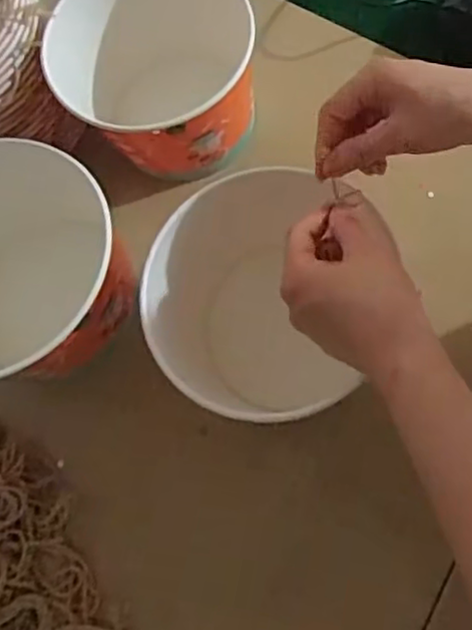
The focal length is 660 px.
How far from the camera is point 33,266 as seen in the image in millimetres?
586

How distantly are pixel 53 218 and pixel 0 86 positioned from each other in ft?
0.419

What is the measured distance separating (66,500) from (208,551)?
110mm

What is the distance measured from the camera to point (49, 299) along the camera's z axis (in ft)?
1.923

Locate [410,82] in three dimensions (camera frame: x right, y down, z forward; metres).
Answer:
(0.100, -0.133, 0.357)

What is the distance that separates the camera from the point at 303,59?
611mm

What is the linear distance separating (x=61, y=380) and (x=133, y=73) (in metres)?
0.274

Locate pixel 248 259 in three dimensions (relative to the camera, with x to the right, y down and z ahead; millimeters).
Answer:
(11, -49, 571)

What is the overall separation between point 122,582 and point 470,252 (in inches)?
20.35

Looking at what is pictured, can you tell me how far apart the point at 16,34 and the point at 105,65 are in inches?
4.76

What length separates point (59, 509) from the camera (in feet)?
1.788

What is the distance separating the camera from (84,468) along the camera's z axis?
0.563m

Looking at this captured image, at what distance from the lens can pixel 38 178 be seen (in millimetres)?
588

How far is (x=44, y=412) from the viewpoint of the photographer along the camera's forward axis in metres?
0.570

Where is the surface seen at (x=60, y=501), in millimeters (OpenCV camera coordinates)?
(-122, 125, 548)

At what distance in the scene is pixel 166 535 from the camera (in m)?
0.554

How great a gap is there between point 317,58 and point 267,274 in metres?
0.221

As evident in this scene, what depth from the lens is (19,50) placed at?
49.4 cm
